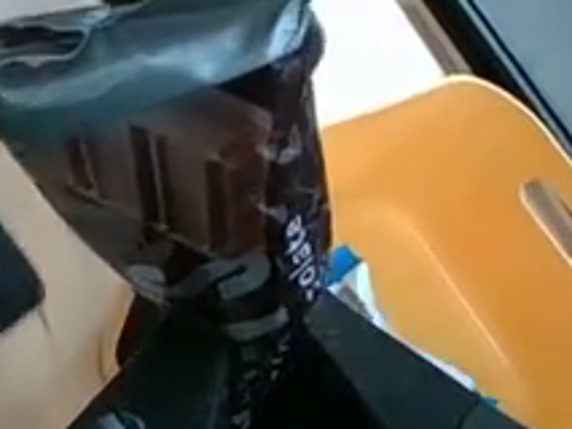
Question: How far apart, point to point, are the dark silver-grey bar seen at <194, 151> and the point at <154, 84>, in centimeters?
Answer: 0.7 centimeters.

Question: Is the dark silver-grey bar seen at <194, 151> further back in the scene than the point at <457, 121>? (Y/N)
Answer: N.

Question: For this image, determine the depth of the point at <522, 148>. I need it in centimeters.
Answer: 37.5 centimeters.

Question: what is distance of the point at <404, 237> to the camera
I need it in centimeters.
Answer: 40.6 centimeters.

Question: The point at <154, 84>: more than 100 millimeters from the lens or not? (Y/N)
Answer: N.

